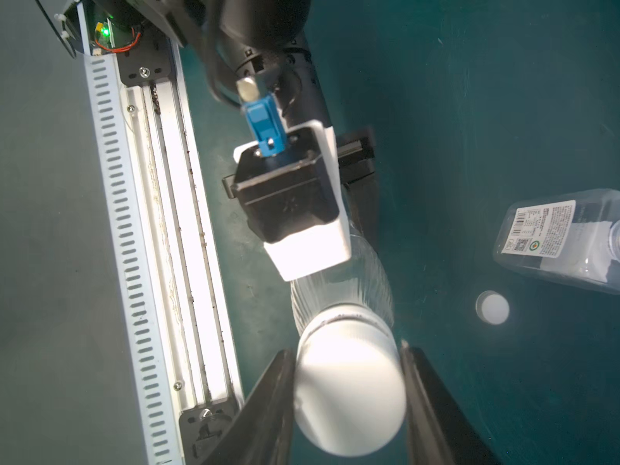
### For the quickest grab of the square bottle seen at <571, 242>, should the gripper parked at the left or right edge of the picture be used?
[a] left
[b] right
b

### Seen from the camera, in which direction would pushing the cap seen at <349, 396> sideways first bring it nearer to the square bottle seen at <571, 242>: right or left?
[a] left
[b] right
b

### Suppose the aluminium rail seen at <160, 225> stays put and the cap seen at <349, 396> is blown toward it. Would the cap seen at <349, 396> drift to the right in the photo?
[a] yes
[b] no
b

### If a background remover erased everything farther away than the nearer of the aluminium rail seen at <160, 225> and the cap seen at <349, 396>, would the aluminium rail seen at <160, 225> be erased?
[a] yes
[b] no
a

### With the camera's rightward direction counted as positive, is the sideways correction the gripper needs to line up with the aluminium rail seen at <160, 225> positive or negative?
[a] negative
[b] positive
a

